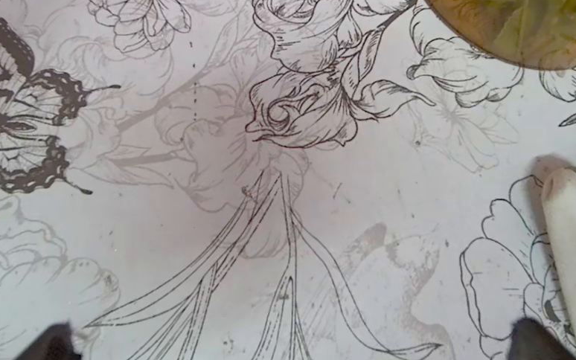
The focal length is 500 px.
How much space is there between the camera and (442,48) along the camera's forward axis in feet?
0.849

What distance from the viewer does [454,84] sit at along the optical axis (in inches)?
10.06

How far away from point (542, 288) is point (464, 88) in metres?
0.092

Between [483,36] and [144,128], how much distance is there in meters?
0.175

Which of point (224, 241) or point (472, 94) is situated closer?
point (224, 241)

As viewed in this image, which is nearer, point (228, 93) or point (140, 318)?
point (140, 318)

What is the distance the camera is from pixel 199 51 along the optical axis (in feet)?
0.782

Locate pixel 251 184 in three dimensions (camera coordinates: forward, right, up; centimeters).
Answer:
(22.9, -1.6, 0.0)

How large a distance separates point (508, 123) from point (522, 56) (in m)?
0.034

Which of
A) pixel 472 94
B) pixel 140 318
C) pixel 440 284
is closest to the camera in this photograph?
pixel 140 318

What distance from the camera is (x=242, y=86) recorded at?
238 millimetres

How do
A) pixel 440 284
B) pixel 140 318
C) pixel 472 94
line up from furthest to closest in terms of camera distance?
pixel 472 94 > pixel 440 284 > pixel 140 318

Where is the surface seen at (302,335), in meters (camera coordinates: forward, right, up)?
(0.220, 0.006, -0.056)

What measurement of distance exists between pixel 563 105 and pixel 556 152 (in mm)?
26

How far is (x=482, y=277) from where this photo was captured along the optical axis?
23.6 cm

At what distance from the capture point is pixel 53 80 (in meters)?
0.225

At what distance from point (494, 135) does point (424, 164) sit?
0.135 feet

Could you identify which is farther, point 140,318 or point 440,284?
point 440,284

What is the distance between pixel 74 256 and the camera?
21.2 centimetres

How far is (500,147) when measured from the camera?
0.251 m

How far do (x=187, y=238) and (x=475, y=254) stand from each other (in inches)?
5.04

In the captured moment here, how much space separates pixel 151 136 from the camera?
22.7 centimetres

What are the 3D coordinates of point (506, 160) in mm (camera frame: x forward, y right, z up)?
(250, 108, 11)
